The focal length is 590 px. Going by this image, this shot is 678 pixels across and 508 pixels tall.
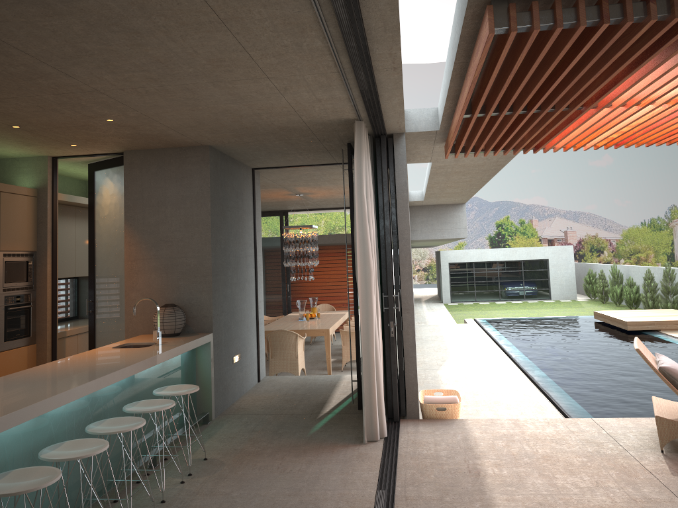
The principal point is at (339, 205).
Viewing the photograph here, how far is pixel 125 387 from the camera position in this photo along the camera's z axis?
469cm

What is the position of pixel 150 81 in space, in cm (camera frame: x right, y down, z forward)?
(-133, -88, 413)

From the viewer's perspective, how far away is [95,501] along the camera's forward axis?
12.7 feet

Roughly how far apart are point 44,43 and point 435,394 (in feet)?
22.2

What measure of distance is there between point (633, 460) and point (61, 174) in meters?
7.47

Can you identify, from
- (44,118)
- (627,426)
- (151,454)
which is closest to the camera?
(151,454)

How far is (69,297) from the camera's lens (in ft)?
27.9

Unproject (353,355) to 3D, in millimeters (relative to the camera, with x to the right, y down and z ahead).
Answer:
(254, 2570, 9976)

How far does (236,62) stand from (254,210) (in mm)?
4502

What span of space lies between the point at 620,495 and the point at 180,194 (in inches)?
193

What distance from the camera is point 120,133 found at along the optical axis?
5.75m

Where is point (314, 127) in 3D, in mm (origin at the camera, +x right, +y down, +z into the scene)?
(-241, -768, 5832)

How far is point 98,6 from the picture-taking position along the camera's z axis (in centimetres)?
291

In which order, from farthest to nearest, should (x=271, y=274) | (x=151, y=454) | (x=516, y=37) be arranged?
(x=271, y=274)
(x=151, y=454)
(x=516, y=37)

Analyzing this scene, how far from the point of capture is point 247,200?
7927 mm

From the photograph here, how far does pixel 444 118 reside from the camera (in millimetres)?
5625

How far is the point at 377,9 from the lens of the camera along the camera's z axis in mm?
3082

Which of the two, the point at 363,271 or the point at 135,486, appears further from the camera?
the point at 363,271

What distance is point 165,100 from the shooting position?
4.65m

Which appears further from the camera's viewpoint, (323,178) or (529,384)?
(323,178)

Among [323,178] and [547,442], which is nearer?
[547,442]

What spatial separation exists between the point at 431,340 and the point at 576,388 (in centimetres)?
516

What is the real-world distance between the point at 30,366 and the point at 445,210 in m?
11.3
